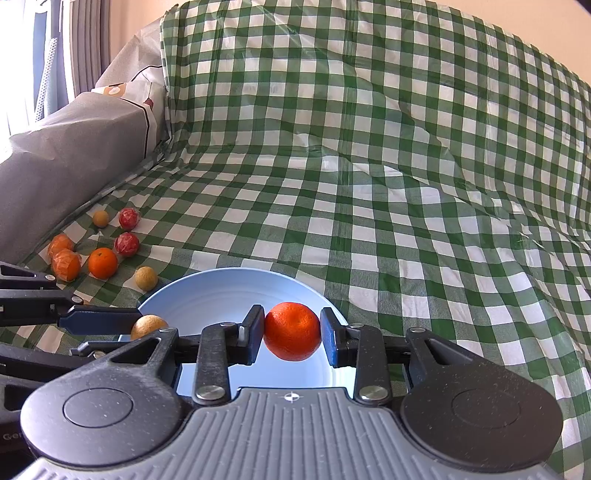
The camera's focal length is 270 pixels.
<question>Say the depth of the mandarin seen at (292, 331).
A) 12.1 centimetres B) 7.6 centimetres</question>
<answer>A</answer>
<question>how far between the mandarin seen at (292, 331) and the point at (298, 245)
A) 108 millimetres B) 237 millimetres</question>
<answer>B</answer>
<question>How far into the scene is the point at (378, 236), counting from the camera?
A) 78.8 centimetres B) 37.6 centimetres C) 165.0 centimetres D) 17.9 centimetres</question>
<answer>B</answer>
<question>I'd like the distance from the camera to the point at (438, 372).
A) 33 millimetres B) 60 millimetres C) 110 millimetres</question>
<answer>B</answer>
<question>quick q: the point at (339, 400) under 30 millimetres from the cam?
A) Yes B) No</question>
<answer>B</answer>
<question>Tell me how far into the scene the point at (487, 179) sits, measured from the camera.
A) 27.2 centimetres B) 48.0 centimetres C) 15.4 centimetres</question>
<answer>B</answer>
